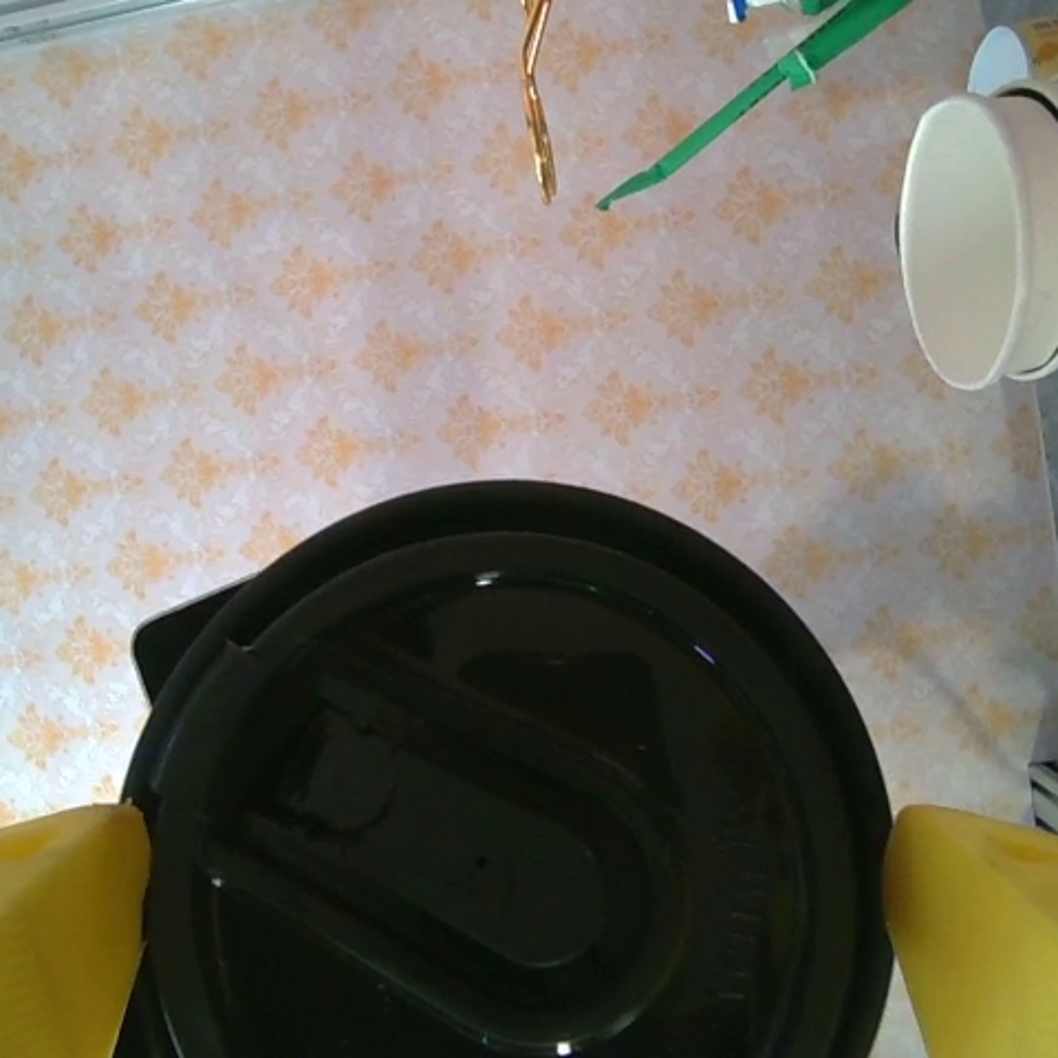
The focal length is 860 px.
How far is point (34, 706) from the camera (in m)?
0.762
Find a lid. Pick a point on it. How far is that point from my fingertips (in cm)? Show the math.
Where the fingertips would meet: pixel (519, 845), depth ≈ 9.3 cm
Lid: pixel (503, 772), depth ≈ 8.2 cm
Forward = object depth - fingertip depth = 8.2 - 9.3 = -1.1 cm
Right of the fingertips ≈ -0.2 cm
Down from the fingertips ≈ -1.1 cm
Straight-line distance = √(forward² + right² + down²) = √((-1.1)² + (-0.2)² + (-1.1)²) = 1.6 cm
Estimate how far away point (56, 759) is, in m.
0.762
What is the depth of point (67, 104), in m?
0.731
